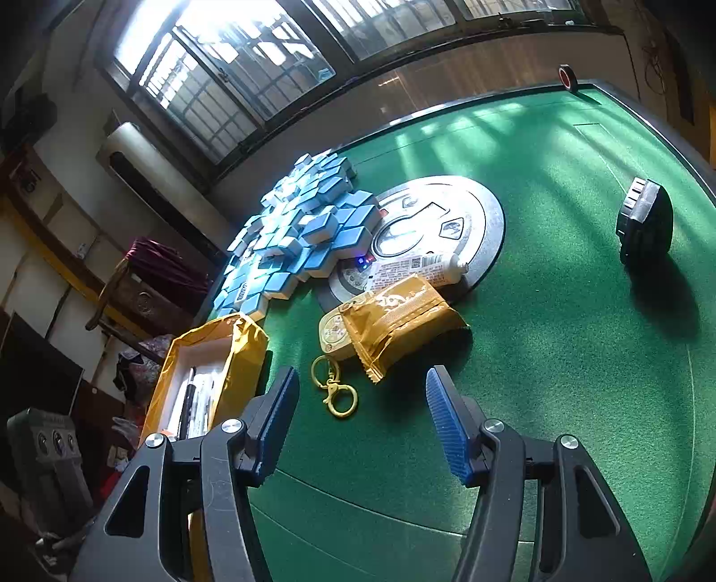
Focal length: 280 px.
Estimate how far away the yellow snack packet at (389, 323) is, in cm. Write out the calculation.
Real size ~ 7.3 cm
Endpoints: (354, 346), (439, 293)
Size in the image = sqrt((439 - 354)**2 + (346 - 293)**2) = 100 px
Depth = focal length * real size / size in the image = 280 * 7.3 / 100 = 20.4 cm
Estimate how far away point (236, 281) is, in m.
0.441
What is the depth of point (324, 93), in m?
1.147
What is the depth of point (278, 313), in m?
0.347
